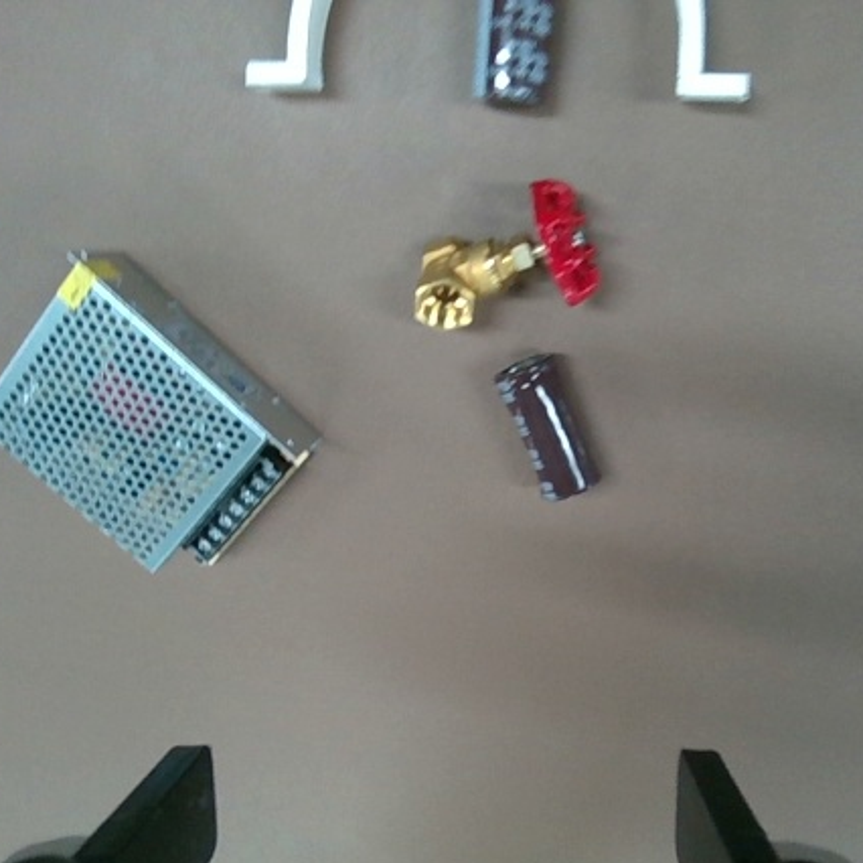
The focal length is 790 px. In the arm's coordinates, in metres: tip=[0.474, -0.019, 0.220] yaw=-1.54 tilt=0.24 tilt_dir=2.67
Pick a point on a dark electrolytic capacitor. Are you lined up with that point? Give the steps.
Dark electrolytic capacitor: pixel (531, 385)
Where the gripper would land: (528, 484)
Gap right in the image ≈ 0.004 m
Gap up in the image ≈ 0.052 m
Image right, in the arm's axes = (cos(yaw), sin(yaw)) = (cos(-1.54), sin(-1.54)) = (0.031, -1.000)
Image up, in the arm's axes = (-sin(yaw), cos(yaw)) = (1.000, 0.031)
Move = gap right × image right + gap up × image up = 0.004 × (0.031, -1.000) + 0.052 × (1.000, 0.031) = (0.052, -0.002) m
New position = tip + move = (0.474, -0.019) + (0.052, -0.002) = (0.526, -0.021) m
Distance to move = √(0.052² + (-0.002)²) = 0.052 m
Lined up (within 0.02 m)? 0.052 ≥ 0.02, so no
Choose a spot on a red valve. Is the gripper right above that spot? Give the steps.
Red valve: pixel (562, 223)
Where the gripper would land: (528, 484)
Gap right in the image ≈ 0.017 m
Gap up in the image ≈ 0.119 m
Image right, in the arm's axes = (cos(yaw), sin(yaw)) = (cos(-1.54), sin(-1.54)) = (0.031, -1.000)
Image up, in the arm's axes = (-sin(yaw), cos(yaw)) = (1.000, 0.031)
Move = gap right × image right + gap up × image up = 0.017 × (0.031, -1.000) + 0.119 × (1.000, 0.031) = (0.120, -0.013) m
New position = tip + move = (0.474, -0.019) + (0.120, -0.013) = (0.594, -0.032) m
Distance to move = √(0.120² + (-0.013)²) = 0.121 m
Lined up (within 0.02 m)? 0.121 ≥ 0.02, so no
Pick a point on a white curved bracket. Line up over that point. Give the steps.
White curved bracket: pixel (296, 71)
Where the gripper would land: (528, 484)
Gap right in the image ≈ -0.090 m
Gap up in the image ≈ 0.179 m
Image right, in the arm's axes = (cos(yaw), sin(yaw)) = (cos(-1.54), sin(-1.54)) = (0.031, -1.000)
Image up, in the arm's axes = (-sin(yaw), cos(yaw)) = (1.000, 0.031)
Move = gap right × image right + gap up × image up = -0.090 × (0.031, -1.000) + 0.179 × (1.000, 0.031) = (0.176, 0.096) m
New position = tip + move = (0.474, -0.019) + (0.176, 0.096) = (0.650, 0.077) m
Distance to move = √(0.176² + 0.096²) = 0.200 m
Lined up to begin with (within 0.02 m)? 0.200 ≥ 0.02, so no
